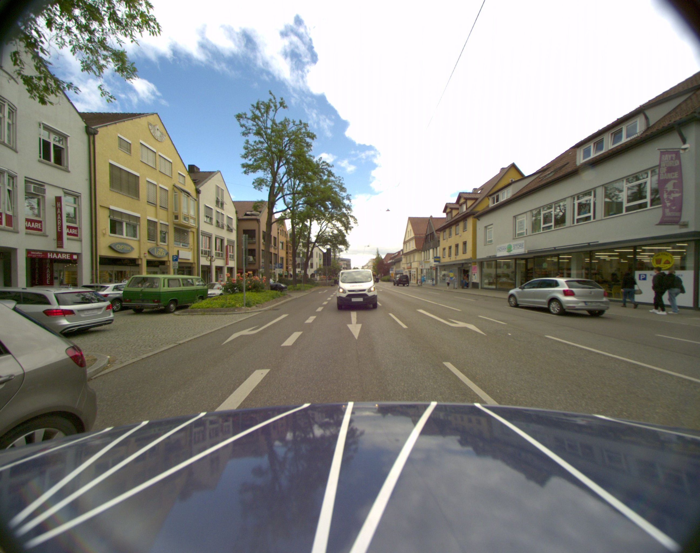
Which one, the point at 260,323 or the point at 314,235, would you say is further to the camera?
the point at 314,235

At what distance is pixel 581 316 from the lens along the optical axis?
834 centimetres

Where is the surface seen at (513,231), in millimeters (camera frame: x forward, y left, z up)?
(21202, -13960, 4093)

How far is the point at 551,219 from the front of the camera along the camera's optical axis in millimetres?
17403

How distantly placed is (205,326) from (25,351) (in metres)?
8.12

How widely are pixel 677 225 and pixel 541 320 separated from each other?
8.46m

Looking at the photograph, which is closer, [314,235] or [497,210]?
[497,210]

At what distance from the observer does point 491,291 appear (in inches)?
883

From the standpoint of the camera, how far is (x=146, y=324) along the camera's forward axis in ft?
32.8

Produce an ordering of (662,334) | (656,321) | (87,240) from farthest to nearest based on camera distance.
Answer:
1. (87,240)
2. (656,321)
3. (662,334)

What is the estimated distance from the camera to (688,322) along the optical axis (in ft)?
27.0

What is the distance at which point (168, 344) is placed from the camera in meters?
6.64

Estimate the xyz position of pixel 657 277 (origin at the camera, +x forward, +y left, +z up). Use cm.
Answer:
(957, -1192, 7)

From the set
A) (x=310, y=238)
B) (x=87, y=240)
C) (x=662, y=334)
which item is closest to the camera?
(x=662, y=334)

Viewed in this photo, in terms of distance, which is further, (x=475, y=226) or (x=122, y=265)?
(x=475, y=226)

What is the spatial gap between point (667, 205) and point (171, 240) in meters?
33.6

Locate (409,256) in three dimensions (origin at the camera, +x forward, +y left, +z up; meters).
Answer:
(58.24, -13.81, 5.43)

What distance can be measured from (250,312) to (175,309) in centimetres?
421

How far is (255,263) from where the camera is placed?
41.5m

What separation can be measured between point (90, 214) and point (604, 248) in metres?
31.8

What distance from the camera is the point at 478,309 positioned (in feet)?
36.8

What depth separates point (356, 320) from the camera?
30.0 ft

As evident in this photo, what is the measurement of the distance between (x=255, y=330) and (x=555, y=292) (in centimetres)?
1129
